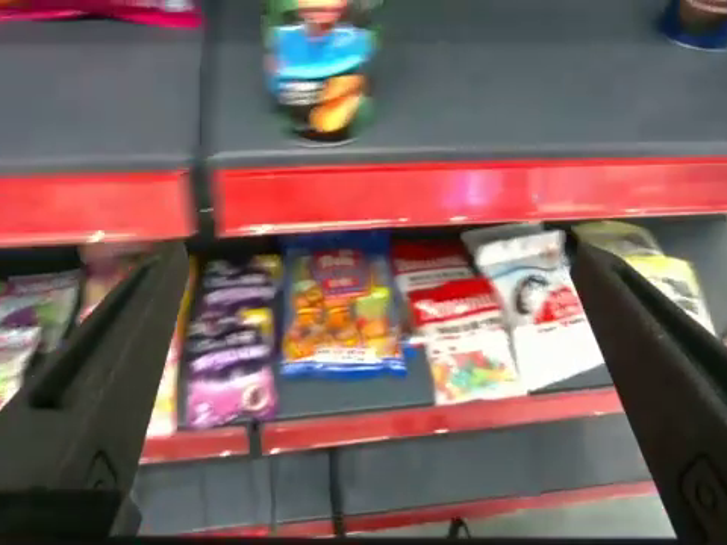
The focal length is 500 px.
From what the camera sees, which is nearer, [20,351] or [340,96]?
[340,96]

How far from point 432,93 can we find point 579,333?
0.49m

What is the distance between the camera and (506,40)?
404mm

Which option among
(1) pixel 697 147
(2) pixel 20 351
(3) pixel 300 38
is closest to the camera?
(3) pixel 300 38

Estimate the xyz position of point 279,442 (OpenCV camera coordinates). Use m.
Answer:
(-0.109, 0.219, 0.622)

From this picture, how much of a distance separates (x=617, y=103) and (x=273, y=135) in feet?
0.80

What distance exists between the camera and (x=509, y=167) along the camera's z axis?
1.017 feet

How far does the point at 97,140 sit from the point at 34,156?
3.5cm

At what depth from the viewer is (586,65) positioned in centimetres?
38.8

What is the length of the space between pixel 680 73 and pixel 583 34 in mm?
82

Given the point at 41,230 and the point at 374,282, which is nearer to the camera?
the point at 41,230

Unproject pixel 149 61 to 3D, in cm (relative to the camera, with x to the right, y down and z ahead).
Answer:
(-15.5, -15.2, 35.0)

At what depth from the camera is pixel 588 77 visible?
0.38 m

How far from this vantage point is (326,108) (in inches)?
11.21

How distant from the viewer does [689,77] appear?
0.39m

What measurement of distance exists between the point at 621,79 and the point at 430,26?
15.4 cm

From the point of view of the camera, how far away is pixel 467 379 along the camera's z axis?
2.174 feet

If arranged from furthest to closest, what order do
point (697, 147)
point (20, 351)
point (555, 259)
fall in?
point (555, 259)
point (20, 351)
point (697, 147)

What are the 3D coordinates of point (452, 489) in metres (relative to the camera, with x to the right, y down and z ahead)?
(0.175, 0.435, 0.979)

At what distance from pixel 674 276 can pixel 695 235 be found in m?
0.13

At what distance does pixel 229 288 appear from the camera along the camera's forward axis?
2.305ft

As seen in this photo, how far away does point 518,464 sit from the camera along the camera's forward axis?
3.353 feet

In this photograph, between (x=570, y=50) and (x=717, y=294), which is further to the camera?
(x=717, y=294)
